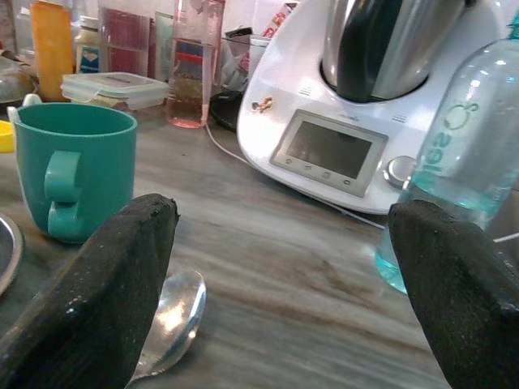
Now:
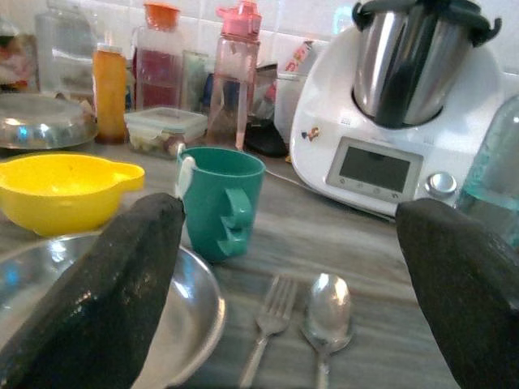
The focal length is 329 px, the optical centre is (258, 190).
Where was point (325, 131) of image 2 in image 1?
[279, 102]
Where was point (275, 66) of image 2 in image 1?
[249, 30]
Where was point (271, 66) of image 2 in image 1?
[244, 31]
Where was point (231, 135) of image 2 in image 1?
[193, 106]
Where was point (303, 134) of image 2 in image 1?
[254, 104]
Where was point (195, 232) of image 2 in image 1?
[32, 202]
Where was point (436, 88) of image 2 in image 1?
[415, 54]
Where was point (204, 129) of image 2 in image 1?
[163, 98]
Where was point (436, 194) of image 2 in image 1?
[394, 183]
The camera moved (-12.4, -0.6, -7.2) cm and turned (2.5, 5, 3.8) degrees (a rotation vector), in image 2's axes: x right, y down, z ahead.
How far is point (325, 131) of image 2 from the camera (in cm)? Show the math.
Same point in image 1: (279, 102)
Lens distortion: small
Corrected for the turn = (279, 102) rotated by (-2.5, -5, -3.8) degrees = (245, 117)
Disparity in x = 245 - 325 = -80 px
Pixels from centre = 245 - 258 = -13 px
Depth = (focal length * move right - pixels from centre * move ahead) / disparity = (329 * (-12.4) - (-13) * (-7.2)) / (-80) = (-4079.6 - 93.6) / (-80) = -4173.2 / (-80) = 52.2 cm
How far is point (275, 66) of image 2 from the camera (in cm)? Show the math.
Same point in image 1: (249, 30)
Lens distortion: small
Corrected for the turn = (249, 30) rotated by (-2.5, -5, -3.8) degrees = (211, 48)
Disparity in x = 211 - 275 = -64 px
Pixels from centre = 211 - 258 = -47 px
Depth = (focal length * move right - pixels from centre * move ahead) / disparity = (329 * (-12.4) - (-47) * (-7.2)) / (-64) = (-4079.6 - 338.4) / (-64) = -4418 / (-64) = 69.0 cm
